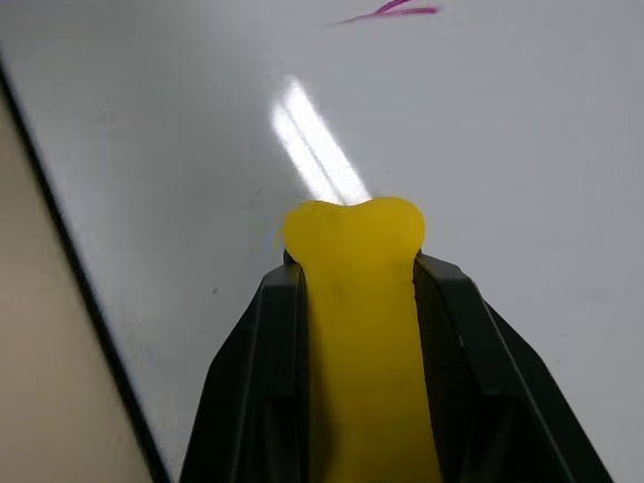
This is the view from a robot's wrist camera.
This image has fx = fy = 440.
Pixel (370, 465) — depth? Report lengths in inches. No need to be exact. Roughly 3 inches
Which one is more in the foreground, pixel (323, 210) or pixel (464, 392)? Pixel (464, 392)
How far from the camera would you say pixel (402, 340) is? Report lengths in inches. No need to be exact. Roughly 4 inches
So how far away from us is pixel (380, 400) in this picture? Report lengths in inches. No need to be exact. Roughly 3 inches
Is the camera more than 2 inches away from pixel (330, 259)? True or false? True
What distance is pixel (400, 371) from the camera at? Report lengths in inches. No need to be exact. Roughly 3 inches
